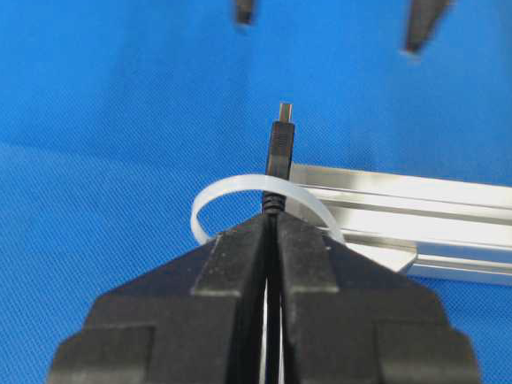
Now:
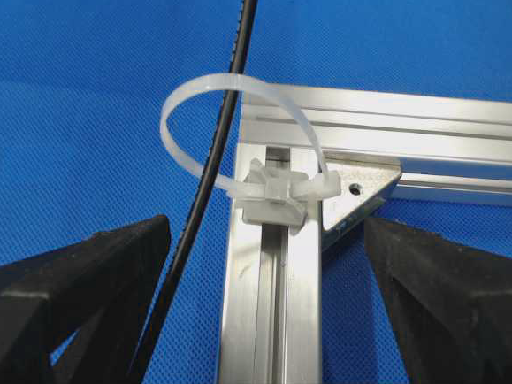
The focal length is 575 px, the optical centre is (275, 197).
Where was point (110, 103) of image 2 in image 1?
[136, 173]
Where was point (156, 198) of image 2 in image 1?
hidden
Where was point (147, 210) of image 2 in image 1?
hidden
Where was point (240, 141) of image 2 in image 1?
hidden
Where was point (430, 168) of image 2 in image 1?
[444, 250]
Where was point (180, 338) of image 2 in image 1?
out of view
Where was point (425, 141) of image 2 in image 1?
[440, 224]
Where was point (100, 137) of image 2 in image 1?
[126, 206]
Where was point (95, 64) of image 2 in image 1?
[123, 133]
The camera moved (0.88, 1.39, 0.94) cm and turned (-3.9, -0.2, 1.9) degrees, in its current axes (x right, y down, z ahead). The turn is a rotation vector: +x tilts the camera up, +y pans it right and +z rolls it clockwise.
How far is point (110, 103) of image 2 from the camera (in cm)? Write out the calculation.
Match in image 1: (136, 173)
Lens distortion: small
Corrected for the turn = (136, 173) rotated by (3.9, 0.2, -1.9) degrees = (136, 138)
Disparity in y = 138 - 103 = 35 px
Pixels from centre = 138 - 197 = -59 px
Depth = (focal length * move down - pixels from centre * move ahead) / disparity = (575 * 1.39 - (-59) * 0.94) / 35 = (799.25 - (-55.46)) / 35 = 854.71 / 35 = 24.4 cm
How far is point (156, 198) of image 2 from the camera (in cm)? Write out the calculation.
Match in image 1: hidden, so can't triangulate
Estimated depth: about 21.8 cm
